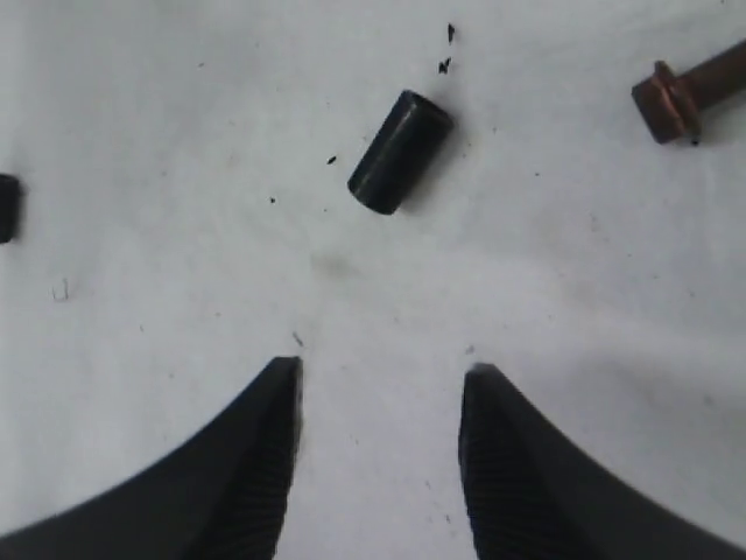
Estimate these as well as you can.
measured depth of the loose bolt (mm): 145
measured depth of the black sleeve (mm): 182
the black sleeve est. width (mm): 20
the black sleeve major axis length (mm): 39
